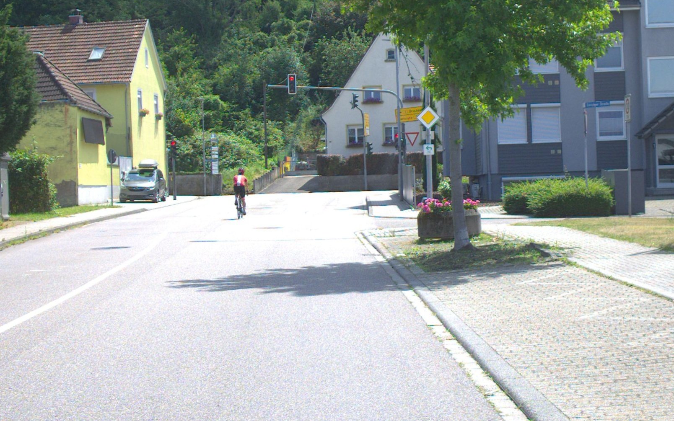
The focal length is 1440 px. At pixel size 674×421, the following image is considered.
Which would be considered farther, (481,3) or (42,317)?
(481,3)

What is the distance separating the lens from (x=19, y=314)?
15564mm

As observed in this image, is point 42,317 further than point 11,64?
No

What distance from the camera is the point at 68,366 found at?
11117 mm

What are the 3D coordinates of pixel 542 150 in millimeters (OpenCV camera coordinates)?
(7890, -2303, 55281)

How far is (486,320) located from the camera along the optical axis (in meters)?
14.2

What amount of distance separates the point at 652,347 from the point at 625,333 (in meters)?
0.97

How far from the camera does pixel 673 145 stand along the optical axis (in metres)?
54.6

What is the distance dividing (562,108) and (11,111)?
2334 centimetres

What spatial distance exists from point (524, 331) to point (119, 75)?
63.3m

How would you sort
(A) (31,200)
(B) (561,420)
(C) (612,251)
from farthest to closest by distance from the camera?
(A) (31,200) > (C) (612,251) > (B) (561,420)

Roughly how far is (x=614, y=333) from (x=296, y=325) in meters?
3.32

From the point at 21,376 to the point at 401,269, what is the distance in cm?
1127

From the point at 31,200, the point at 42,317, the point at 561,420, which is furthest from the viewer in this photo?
the point at 31,200

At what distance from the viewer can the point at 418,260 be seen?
22533mm

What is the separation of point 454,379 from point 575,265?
914 cm

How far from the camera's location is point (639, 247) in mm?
21643

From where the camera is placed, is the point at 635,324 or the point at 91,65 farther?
the point at 91,65

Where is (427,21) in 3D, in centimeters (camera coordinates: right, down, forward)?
(146, -304, 2319)

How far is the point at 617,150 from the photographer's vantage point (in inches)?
2171

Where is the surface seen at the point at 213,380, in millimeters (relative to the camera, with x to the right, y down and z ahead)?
(-906, 1235, 10530)

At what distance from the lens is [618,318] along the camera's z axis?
1335 cm

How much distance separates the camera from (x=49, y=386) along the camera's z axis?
10121 mm
